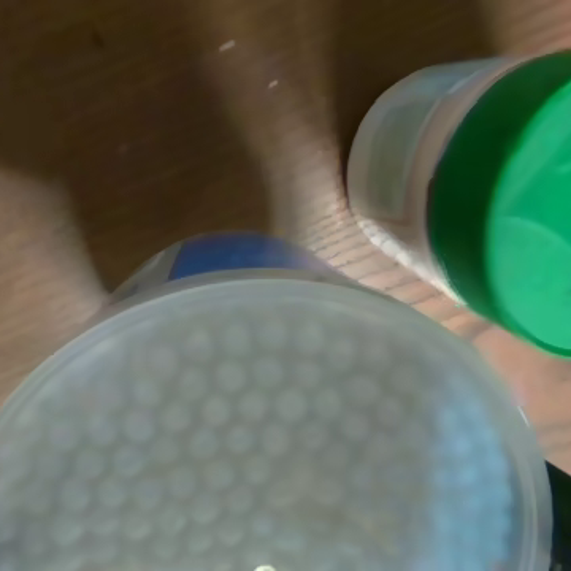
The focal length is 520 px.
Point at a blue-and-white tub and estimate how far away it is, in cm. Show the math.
Pixel: (249, 436)
Edge pixels: (5, 402), (516, 402)
Span in pixels = 516 - 5 = 511 px
Physical span ≈ 6.9 cm
Depth = focal length * physical span / span in pixels = 520 * 6.9 / 511 = 7.0 cm
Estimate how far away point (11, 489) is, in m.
0.07
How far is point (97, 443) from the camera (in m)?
0.07
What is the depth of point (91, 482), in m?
0.07
